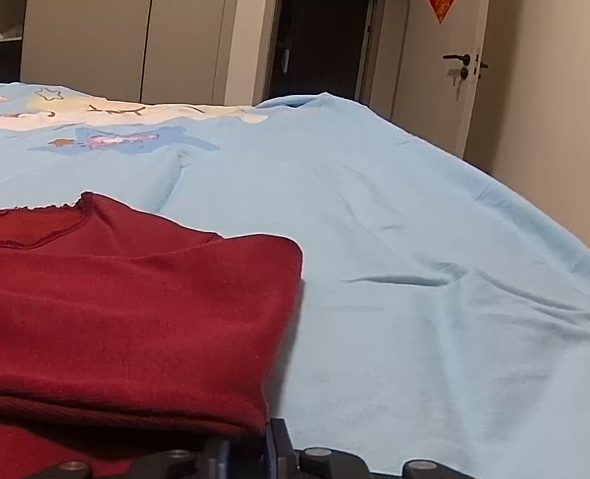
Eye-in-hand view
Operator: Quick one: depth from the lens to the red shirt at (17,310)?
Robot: 18.0 centimeters.
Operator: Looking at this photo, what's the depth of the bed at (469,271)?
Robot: 30.2 centimeters.
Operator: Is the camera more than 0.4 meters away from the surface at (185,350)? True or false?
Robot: False.
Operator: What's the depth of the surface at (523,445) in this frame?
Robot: 17.0 centimeters.
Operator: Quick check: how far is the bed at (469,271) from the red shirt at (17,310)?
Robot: 26.5 centimeters.
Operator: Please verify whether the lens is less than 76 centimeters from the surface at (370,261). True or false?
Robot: True.
